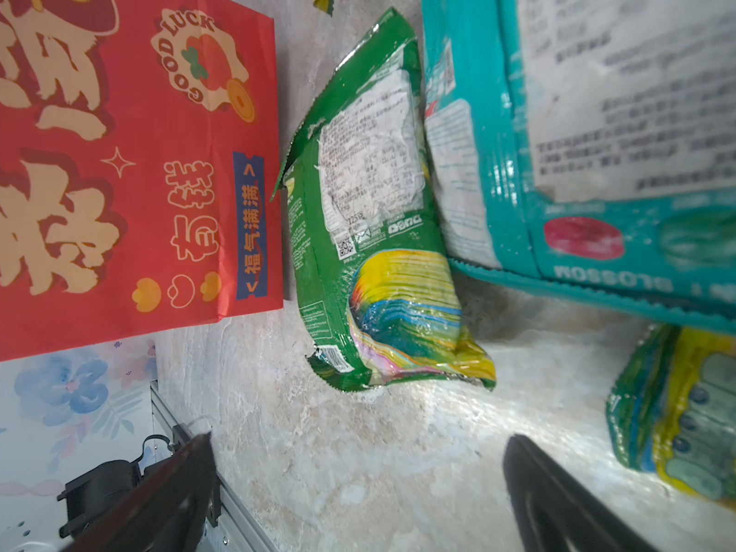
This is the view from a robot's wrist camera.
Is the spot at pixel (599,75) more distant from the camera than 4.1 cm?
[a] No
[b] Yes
b
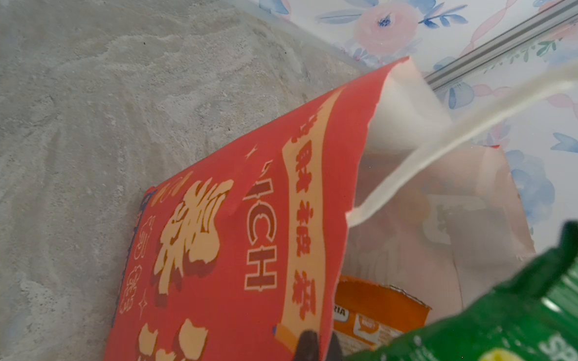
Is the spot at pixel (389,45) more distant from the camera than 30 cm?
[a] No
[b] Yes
b
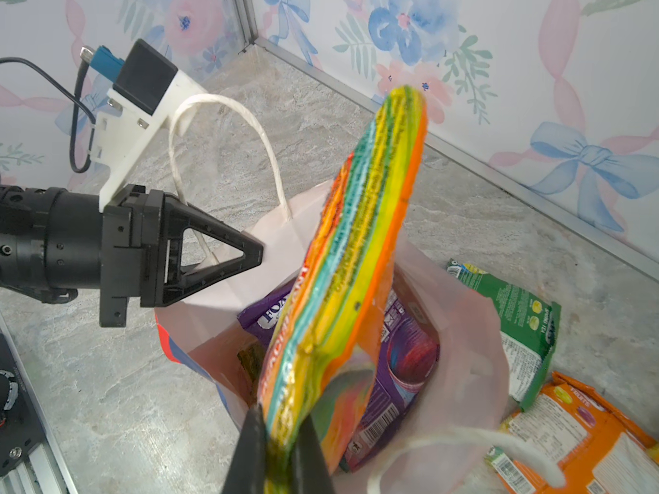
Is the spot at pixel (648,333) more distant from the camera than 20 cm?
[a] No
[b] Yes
b
